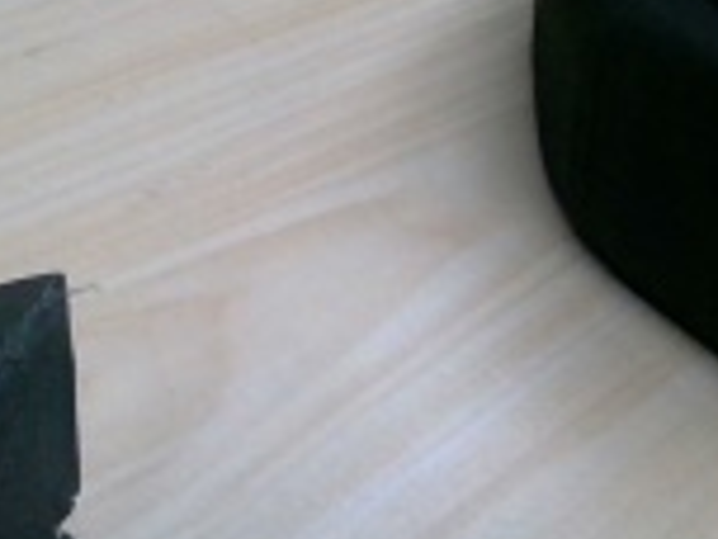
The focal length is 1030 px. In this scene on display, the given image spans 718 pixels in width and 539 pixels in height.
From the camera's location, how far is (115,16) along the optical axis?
0.265 metres

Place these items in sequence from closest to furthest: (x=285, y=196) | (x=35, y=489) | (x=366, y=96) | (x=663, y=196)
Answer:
1. (x=35, y=489)
2. (x=663, y=196)
3. (x=285, y=196)
4. (x=366, y=96)

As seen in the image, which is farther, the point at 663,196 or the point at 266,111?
the point at 266,111

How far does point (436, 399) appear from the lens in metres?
0.193

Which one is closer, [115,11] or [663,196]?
[663,196]

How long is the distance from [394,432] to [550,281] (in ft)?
0.169

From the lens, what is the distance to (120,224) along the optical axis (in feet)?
0.710

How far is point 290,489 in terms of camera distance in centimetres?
17.7

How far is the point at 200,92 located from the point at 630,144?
0.341 ft

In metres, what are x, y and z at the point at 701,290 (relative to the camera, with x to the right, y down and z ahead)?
(0.067, 0.004, 0.200)

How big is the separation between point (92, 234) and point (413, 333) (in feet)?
0.230

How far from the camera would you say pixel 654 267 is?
20.7 centimetres

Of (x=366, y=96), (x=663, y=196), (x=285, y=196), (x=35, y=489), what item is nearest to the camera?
(x=35, y=489)

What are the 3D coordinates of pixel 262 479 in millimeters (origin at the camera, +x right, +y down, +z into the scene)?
(-17, 37, 178)

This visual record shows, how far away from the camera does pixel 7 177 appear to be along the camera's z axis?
223 millimetres

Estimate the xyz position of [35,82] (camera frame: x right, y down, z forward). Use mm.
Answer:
(-78, -45, 245)

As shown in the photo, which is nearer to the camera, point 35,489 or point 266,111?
point 35,489

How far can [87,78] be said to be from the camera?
0.247m

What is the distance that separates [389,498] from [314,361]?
32 mm

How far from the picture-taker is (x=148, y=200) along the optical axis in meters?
0.221

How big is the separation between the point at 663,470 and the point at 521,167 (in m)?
0.081

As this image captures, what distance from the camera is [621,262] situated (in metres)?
0.214

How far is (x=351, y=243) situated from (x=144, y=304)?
0.045m
